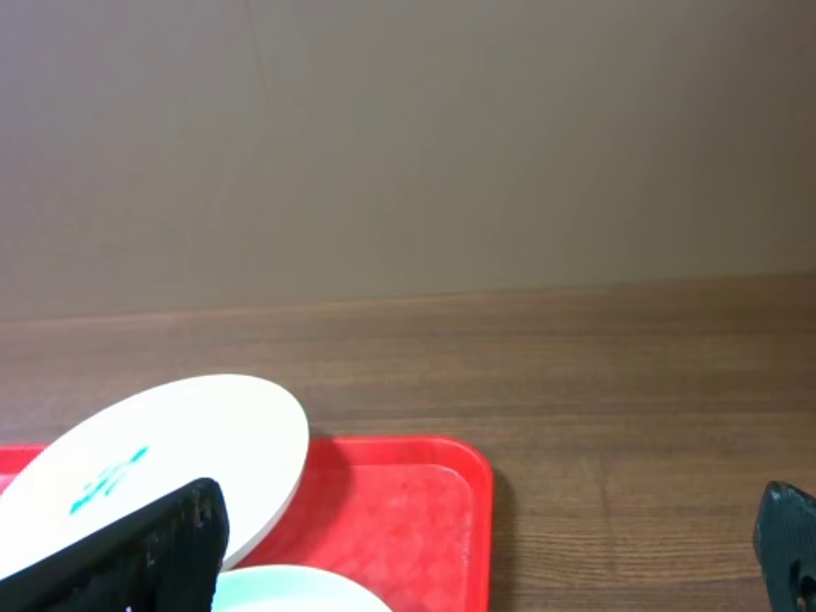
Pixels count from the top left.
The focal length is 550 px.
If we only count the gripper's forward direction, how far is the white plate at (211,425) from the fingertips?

25.1 cm

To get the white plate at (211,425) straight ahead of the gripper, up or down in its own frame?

down

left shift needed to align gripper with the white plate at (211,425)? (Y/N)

Y

